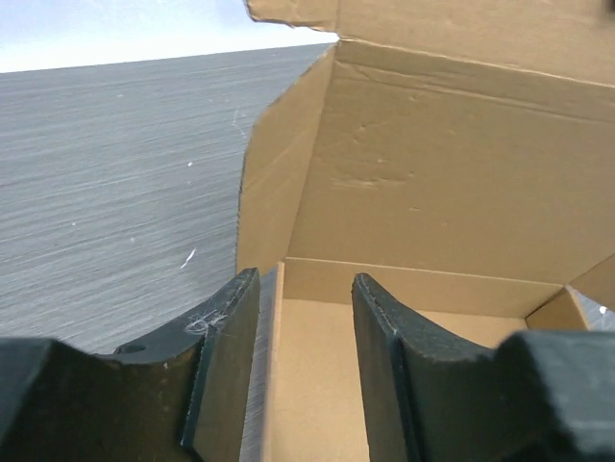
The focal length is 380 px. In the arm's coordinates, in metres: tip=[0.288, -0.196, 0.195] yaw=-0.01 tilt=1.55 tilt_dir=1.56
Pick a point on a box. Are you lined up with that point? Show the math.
Box: pixel (436, 161)
Going straight down, the gripper lands at: (266, 375)
Offset right in the image ≈ 0.075 m
Offset up in the image ≈ 0.083 m
Image right, in the arm's axes = (cos(yaw), sin(yaw)) = (cos(-0.01), sin(-0.01)) = (1.000, -0.010)
Image up, in the arm's axes = (-sin(yaw), cos(yaw)) = (0.010, 1.000)
Move = offset right × image right + offset up × image up = 0.075 × (1.000, -0.010) + 0.083 × (0.010, 1.000) = (0.076, 0.082) m
New position = tip + move = (0.288, -0.196) + (0.076, 0.082) = (0.364, -0.114) m
Length of the move = √(0.076² + 0.082²) = 0.112 m
Lined up (within 0.02 m)? 0.112 ≥ 0.02, so no
